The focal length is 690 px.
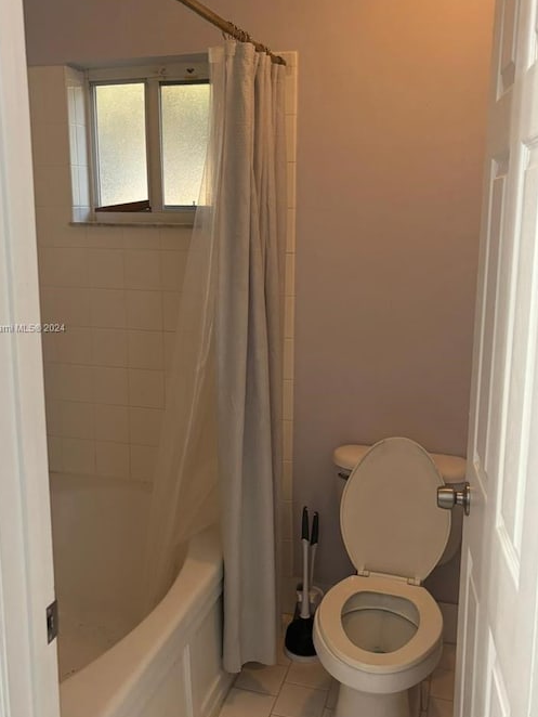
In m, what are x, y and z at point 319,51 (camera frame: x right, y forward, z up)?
(0.17, 2.22, 1.00)

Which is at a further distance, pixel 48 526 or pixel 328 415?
pixel 328 415

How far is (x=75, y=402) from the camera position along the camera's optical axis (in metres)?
2.73

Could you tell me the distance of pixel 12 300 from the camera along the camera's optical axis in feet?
2.86

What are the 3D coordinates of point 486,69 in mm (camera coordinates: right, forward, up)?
(673, 2102, 893)

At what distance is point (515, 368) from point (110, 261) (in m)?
1.86

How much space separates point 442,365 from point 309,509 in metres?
0.73

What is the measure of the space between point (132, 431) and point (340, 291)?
3.22ft

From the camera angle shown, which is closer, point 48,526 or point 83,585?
point 48,526

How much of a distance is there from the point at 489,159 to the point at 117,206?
159 centimetres

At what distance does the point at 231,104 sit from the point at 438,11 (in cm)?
76

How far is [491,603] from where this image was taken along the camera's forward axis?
113cm

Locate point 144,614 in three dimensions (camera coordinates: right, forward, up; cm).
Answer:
(-41, 232, -84)

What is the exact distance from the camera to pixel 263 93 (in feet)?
6.44

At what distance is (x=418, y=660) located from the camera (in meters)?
1.86

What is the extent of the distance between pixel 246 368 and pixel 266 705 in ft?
3.53

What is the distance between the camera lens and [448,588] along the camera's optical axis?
2477 millimetres

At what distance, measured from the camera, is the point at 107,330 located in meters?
2.63

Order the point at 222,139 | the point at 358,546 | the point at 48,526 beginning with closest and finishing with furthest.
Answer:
the point at 48,526 → the point at 222,139 → the point at 358,546

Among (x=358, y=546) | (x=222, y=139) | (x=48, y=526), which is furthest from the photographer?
(x=358, y=546)

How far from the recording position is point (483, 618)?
122 centimetres

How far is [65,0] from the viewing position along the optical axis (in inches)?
94.1

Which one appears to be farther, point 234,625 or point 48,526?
point 234,625
